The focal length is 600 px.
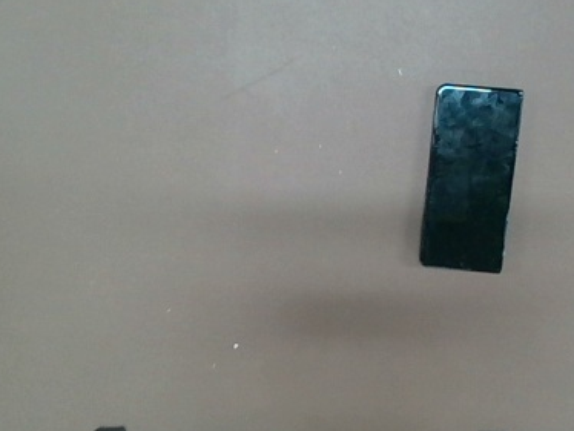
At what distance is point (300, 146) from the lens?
511mm

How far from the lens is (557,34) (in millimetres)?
470

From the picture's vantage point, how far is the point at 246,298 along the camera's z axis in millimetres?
541

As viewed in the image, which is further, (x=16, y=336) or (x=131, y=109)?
(x=16, y=336)

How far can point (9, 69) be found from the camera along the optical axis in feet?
1.741

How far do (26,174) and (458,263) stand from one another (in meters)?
0.386

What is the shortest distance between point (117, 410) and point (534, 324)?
1.305 ft

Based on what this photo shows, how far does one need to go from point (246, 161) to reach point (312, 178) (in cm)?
5.9

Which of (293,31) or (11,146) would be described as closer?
(293,31)

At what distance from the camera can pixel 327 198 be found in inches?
20.34

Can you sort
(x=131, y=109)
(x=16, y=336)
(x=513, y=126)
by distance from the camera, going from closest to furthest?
(x=513, y=126) < (x=131, y=109) < (x=16, y=336)

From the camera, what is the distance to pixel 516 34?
47.4 cm

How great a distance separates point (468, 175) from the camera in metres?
0.492

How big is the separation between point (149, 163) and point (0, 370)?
250 mm

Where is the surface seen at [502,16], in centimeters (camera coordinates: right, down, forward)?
(17.6, -16.3, 47.2)

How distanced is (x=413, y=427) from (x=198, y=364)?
20.9cm

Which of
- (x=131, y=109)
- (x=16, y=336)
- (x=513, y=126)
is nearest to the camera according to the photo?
(x=513, y=126)

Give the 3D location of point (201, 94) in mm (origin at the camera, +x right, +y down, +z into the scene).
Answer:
(-71, -102, 514)

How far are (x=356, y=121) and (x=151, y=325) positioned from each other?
0.263 m

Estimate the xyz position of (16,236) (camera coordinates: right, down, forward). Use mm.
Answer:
(-241, 20, 557)

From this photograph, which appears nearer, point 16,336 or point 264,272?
point 264,272

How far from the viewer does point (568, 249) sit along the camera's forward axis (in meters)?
0.498

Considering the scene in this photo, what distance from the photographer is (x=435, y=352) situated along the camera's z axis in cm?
52.8
